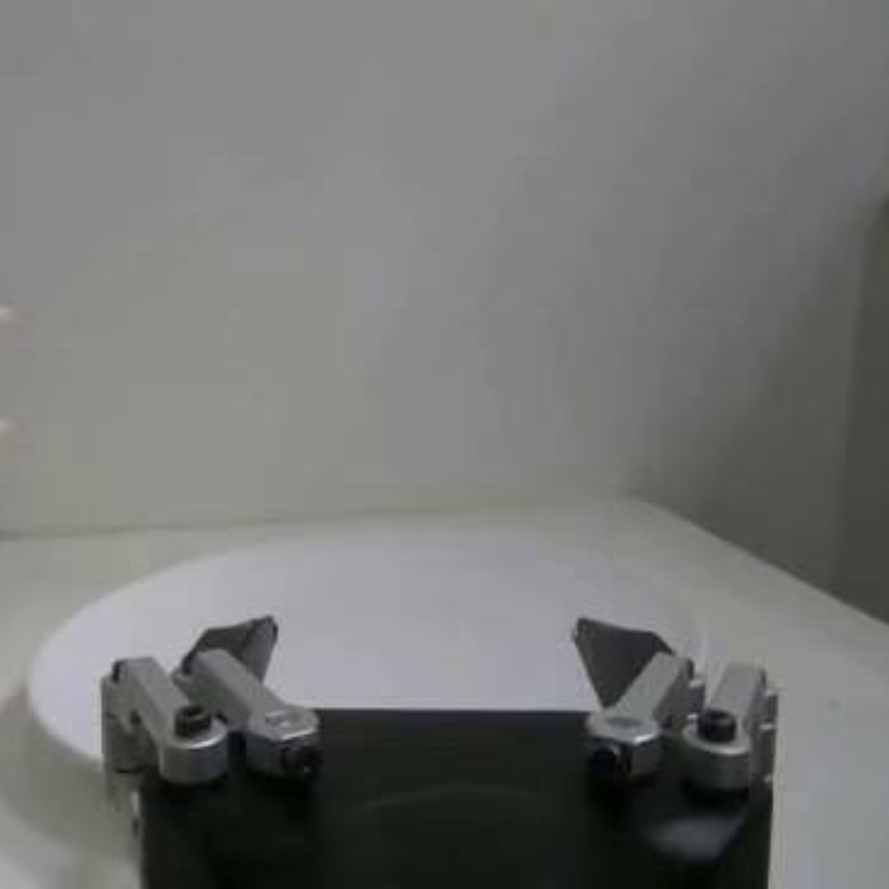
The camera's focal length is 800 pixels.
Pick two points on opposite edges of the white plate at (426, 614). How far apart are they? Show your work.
Actual size ≈ 30.2 cm
Edges: (35, 666), (677, 599)
Apparent size = √((677 - 35)² + (666 - 599)²) = 645 px
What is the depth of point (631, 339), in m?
0.724
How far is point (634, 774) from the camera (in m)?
0.145
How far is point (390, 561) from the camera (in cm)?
52.2
